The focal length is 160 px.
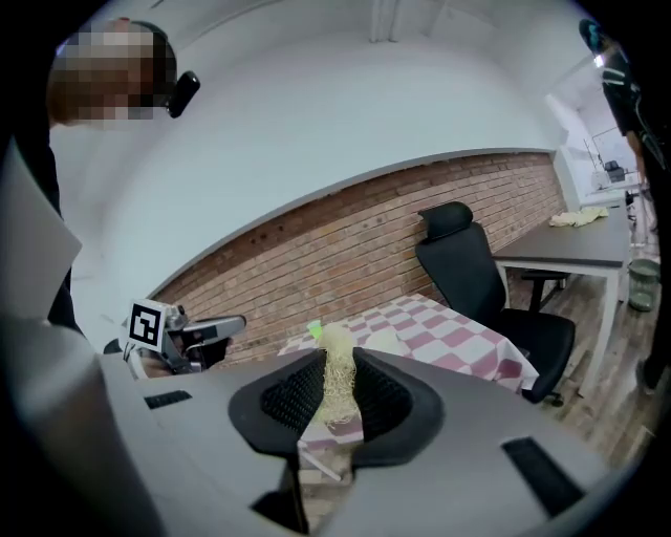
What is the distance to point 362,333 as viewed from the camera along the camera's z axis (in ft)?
2.202

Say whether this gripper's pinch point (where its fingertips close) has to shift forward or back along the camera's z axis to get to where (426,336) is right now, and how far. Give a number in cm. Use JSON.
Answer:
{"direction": "forward", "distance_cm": 35.7}

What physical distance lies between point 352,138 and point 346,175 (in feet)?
0.776

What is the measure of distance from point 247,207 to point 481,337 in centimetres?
110.7

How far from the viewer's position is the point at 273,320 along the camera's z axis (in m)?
0.928

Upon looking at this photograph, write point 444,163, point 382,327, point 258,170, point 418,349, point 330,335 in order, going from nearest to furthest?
point 330,335 < point 418,349 < point 382,327 < point 258,170 < point 444,163

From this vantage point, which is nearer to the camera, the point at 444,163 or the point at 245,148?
the point at 245,148

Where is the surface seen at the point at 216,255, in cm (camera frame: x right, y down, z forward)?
(-83.8, -10.1, 91.5)

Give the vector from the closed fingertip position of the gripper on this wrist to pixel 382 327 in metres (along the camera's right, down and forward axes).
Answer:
(0.189, 0.194, 0.540)

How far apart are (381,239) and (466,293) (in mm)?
534

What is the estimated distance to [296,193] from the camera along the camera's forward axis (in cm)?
74.0

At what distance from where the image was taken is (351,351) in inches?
4.10

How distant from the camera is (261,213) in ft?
2.460

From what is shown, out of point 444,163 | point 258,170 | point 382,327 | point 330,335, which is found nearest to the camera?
point 330,335

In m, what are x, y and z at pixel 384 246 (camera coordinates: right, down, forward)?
(0.253, -0.133, 0.879)

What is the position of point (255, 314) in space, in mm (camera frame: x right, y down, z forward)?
(-544, 283, 931)

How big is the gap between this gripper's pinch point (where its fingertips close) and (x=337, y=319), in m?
0.838

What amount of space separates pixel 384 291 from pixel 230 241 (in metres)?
1.020

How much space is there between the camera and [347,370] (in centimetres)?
10.0

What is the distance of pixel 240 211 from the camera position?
0.748 m

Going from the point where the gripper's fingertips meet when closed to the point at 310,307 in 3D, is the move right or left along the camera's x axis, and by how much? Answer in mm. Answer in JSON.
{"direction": "left", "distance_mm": 164}

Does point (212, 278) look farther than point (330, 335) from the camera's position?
Yes

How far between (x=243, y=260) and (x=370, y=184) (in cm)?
90.8

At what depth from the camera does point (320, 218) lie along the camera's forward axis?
87.9cm

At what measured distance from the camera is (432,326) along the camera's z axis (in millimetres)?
496

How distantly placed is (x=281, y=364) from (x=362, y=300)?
33.22 inches

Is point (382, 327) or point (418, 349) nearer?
point (418, 349)
